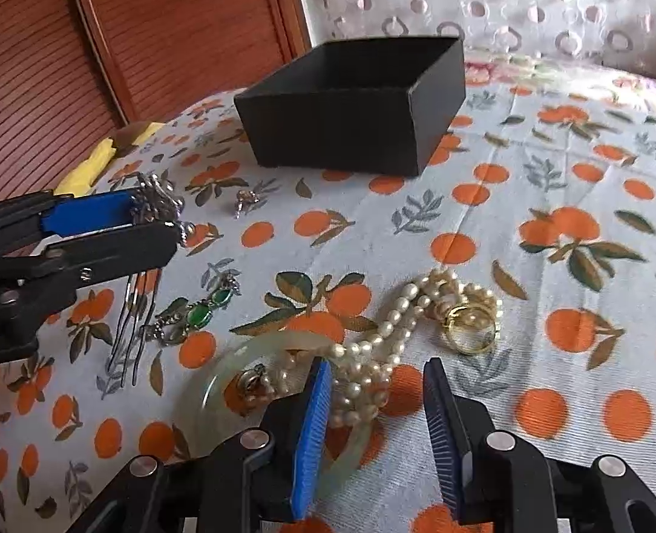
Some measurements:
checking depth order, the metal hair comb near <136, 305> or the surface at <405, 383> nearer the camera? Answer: The surface at <405, 383>, by the look of it.
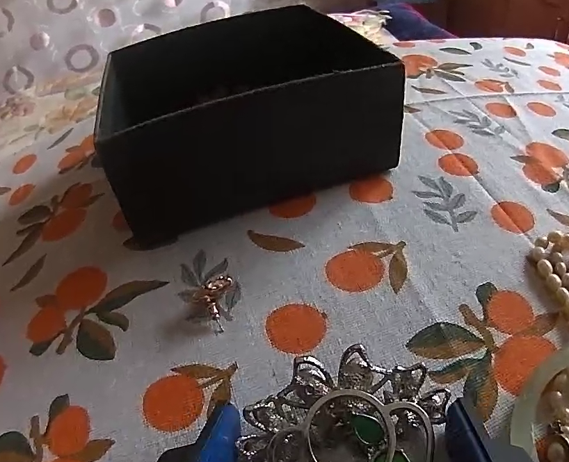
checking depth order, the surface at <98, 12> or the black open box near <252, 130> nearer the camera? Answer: The black open box near <252, 130>, by the look of it.
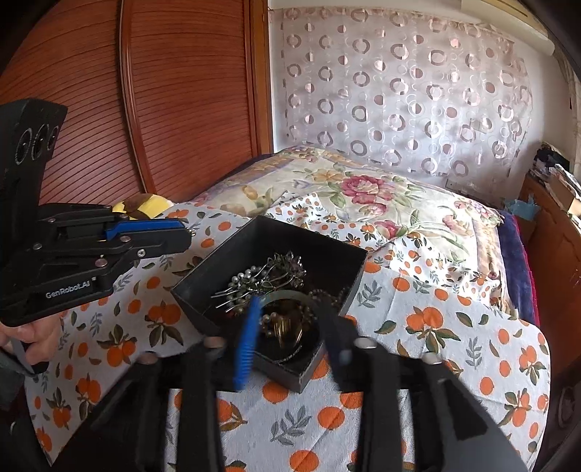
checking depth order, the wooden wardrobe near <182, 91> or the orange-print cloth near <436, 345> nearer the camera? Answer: The orange-print cloth, by the look of it.
